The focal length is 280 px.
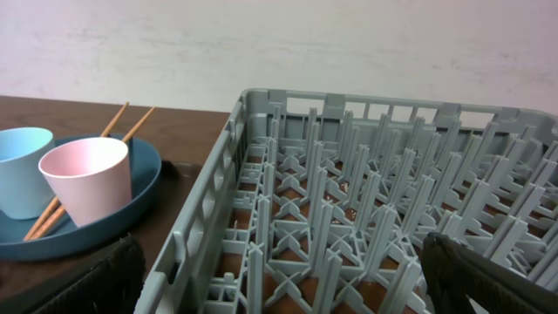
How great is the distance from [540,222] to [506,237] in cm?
12.8

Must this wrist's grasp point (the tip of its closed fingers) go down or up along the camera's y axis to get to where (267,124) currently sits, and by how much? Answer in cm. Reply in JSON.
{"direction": "up", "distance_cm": 8.7}

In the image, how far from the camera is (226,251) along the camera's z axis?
294mm

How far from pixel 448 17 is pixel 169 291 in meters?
0.603

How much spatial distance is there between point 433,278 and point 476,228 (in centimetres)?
32.1

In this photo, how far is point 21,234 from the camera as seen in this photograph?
0.296 metres

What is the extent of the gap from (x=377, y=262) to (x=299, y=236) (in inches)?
3.22

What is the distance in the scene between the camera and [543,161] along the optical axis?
355mm

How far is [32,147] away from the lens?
1.029 ft

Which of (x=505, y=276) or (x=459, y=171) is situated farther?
(x=459, y=171)

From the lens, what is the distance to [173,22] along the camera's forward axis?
0.535 m

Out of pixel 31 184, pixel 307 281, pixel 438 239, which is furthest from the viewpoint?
pixel 31 184

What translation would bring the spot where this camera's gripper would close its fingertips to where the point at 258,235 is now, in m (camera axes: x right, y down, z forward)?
(-0.016, 0.037, 0.161)

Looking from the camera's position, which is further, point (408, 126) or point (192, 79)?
point (192, 79)

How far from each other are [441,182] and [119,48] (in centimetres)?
61.6

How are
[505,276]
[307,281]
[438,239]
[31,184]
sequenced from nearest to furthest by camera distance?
[505,276] < [438,239] < [307,281] < [31,184]

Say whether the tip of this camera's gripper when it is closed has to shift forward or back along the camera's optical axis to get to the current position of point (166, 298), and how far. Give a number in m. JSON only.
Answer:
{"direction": "forward", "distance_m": 0.072}

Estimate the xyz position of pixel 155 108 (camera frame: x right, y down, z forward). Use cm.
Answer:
(-26.3, -10.2, 61.5)

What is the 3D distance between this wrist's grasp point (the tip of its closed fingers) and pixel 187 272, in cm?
13.4

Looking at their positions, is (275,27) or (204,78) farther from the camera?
(204,78)

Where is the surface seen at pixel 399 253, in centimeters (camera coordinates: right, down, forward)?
(12.5, 9.9, 28.5)

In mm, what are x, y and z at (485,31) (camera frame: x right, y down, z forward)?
(383, -227, 513)

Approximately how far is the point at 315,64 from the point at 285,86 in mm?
74

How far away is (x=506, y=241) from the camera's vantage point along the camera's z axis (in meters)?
0.271

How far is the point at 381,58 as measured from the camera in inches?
21.49

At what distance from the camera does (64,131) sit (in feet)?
1.663

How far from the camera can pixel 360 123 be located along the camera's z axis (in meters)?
0.473
